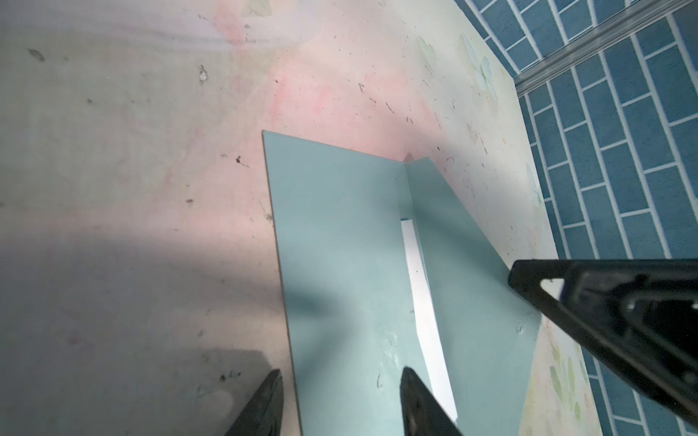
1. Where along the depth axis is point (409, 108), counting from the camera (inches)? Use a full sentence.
In this image, the depth of point (409, 108) is roughly 8.5in.
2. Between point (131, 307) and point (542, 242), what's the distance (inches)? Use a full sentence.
Point (542, 242) lies at a distance from point (131, 307) of about 21.4in.
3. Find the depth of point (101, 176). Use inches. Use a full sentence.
The scene depth at point (101, 176) is 3.1in.
